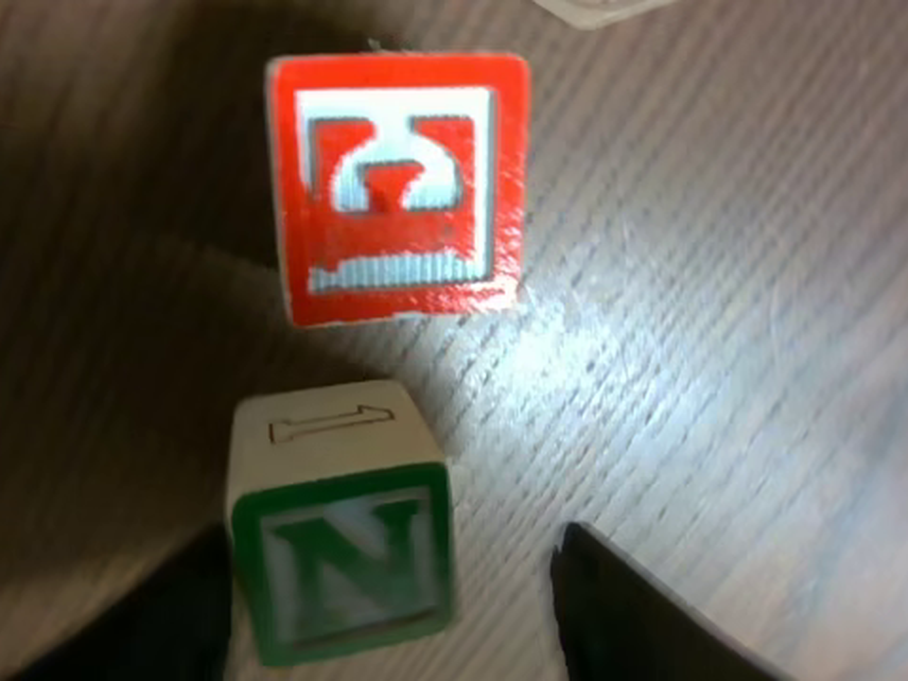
* **Image vertical correction to aim the fingers at the small wooden cube seen at (339, 498):** Up
* **the small wooden cube seen at (339, 498) L-R distance from jaws:** Left: 0.2 inches
